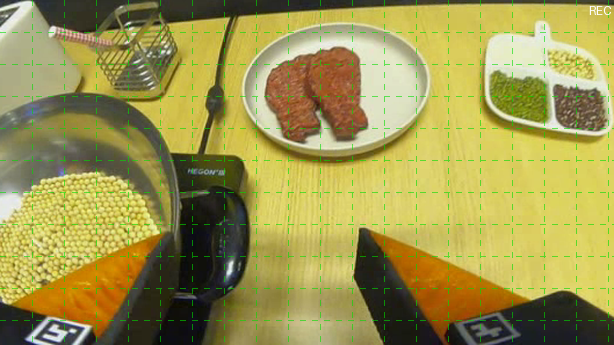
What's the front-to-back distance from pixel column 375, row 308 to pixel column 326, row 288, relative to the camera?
The distance from the camera to pixel column 326, row 288 minus the distance to pixel column 375, row 308 comes out to 16.1 centimetres.
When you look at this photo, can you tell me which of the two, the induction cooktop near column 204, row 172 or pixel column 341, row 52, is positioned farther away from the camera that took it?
Of the two, the induction cooktop near column 204, row 172 and pixel column 341, row 52, the farther is pixel column 341, row 52.
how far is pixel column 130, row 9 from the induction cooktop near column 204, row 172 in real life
The induction cooktop near column 204, row 172 and pixel column 130, row 9 are 32.5 centimetres apart.
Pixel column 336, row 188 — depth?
Pixel column 336, row 188 appears at a camera distance of 34.6 centimetres.
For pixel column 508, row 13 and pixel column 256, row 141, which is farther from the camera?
Given pixel column 508, row 13 and pixel column 256, row 141, the farther one from the lens is pixel column 508, row 13.
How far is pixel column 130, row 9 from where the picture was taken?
The depth at pixel column 130, row 9 is 42.4 centimetres.
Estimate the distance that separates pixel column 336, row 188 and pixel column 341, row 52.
The distance from pixel column 336, row 188 to pixel column 341, row 52 is 18.5 centimetres.
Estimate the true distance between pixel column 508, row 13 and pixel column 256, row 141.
The 3D distance between pixel column 508, row 13 and pixel column 256, row 141 comes to 43.7 centimetres.
